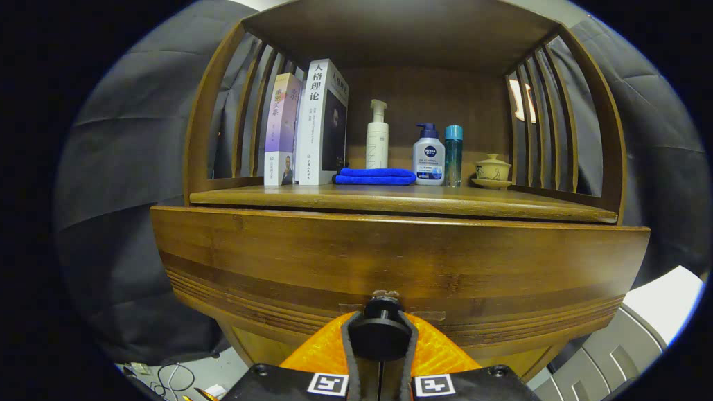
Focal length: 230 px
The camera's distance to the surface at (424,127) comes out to 16.3 inches.
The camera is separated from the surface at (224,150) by 30.0 inches.
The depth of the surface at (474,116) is 18.8 inches.
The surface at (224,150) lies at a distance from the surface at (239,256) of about 30.3 inches.
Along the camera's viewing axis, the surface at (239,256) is 7.1 inches out.
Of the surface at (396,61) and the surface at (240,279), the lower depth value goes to the surface at (240,279).
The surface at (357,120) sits 21.6 inches from the camera.
